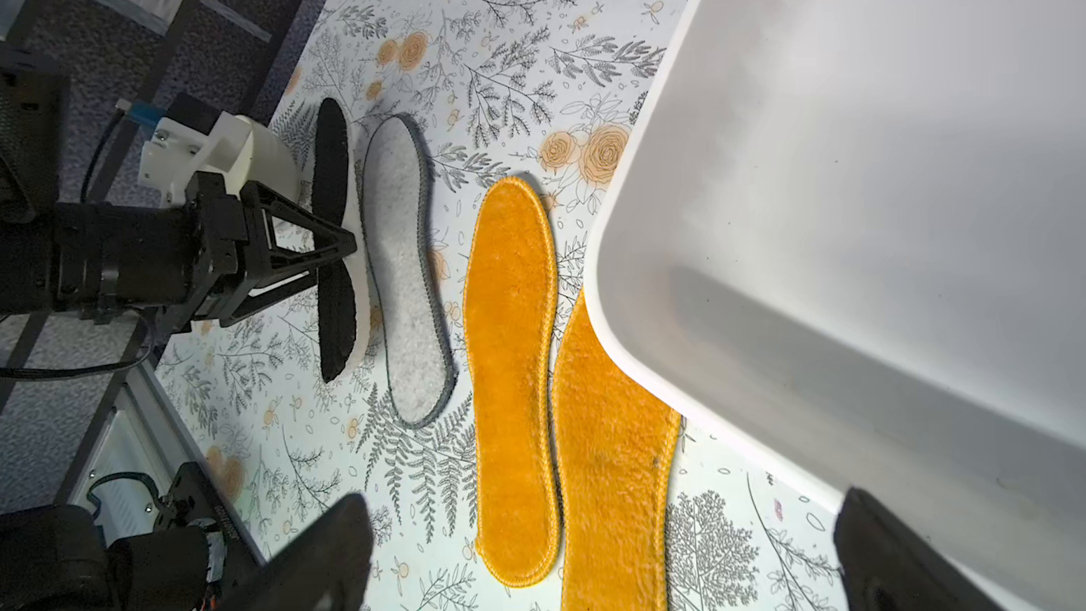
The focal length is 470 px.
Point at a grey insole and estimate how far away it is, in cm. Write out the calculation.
Pixel: (405, 264)
Endpoints: (387, 116), (424, 426)
Apparent size = sqrt((424 - 387)^2 + (426 - 116)^2) = 312 px
Real size: about 26.0 cm
Depth = focal length * real size / apparent size = 470 * 26.0 / 312 = 39.2 cm
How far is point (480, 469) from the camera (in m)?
0.298
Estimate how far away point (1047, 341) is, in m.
0.188
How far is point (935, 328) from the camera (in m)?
0.206
